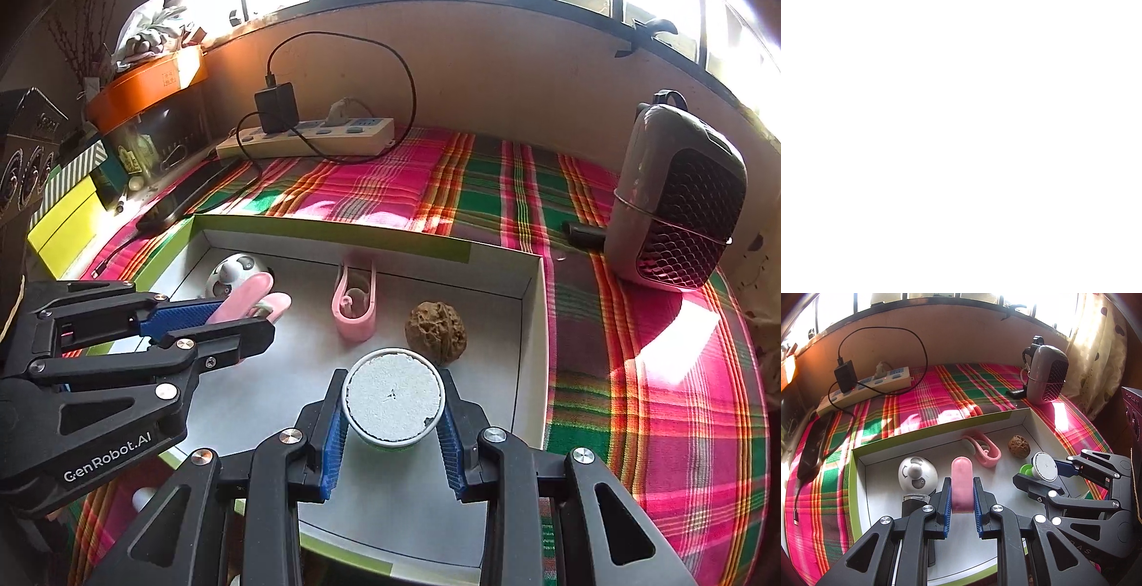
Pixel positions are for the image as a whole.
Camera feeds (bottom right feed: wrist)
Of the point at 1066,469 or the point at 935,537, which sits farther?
the point at 1066,469

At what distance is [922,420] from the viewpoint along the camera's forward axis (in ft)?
0.655

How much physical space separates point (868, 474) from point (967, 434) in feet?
0.434

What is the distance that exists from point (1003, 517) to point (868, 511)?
0.132 m

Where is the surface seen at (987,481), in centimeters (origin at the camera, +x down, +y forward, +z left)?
(4.0, 14.8, -2.9)

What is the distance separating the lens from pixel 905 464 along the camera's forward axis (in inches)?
5.02

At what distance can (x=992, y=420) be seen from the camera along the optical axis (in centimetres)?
17.3

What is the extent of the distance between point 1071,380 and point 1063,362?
1.500 ft

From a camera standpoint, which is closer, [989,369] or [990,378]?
[990,378]

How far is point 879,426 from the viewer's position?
0.613ft

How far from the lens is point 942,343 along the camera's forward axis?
0.310m

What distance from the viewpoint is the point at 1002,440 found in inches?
7.27

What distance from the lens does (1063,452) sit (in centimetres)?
14.4

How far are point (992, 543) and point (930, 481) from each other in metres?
0.086

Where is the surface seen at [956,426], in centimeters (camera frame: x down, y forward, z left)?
(-2.2, 15.7, 0.6)

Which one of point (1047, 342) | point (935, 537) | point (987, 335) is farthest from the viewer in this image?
point (1047, 342)

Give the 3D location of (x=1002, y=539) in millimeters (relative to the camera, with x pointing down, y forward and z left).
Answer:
(46, 55, -20)

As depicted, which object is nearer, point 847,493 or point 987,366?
point 847,493

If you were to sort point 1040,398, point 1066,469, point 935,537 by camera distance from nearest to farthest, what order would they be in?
point 935,537, point 1066,469, point 1040,398

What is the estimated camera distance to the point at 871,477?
0.445 feet

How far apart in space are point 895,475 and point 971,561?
120mm

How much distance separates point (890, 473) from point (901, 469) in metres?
0.030

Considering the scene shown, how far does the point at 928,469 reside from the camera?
0.437 feet
